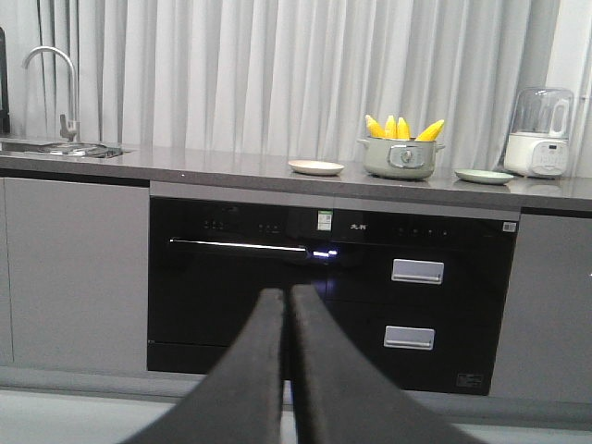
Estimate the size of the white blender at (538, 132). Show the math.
True size ≈ 34.9 cm
Edges: (535, 175), (542, 87)
Size in the image = √((542 - 535)² + (175 - 87)²) = 88 px
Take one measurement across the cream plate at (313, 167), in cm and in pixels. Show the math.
True size ≈ 16.7 cm
Edges: (290, 165), (341, 170)
Size in the image = √((341 - 290)² + (170 - 165)²) = 51 px
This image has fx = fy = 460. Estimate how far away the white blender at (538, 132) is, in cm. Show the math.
Distance = focal length · true size / size in the image = 460 · 34.9 / 88 = 182.4 cm
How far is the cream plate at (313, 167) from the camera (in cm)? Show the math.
Distance = focal length · true size / size in the image = 460 · 16.7 / 51 = 150.6 cm
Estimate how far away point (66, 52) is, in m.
1.94
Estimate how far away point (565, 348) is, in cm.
152.4
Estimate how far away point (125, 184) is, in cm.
141.6
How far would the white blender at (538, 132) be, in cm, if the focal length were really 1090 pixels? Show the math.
Distance = focal length · true size / size in the image = 1090 · 34.9 / 88 = 432.3 cm
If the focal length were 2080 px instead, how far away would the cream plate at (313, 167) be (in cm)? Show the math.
Distance = focal length · true size / size in the image = 2080 · 16.7 / 51 = 681.1 cm
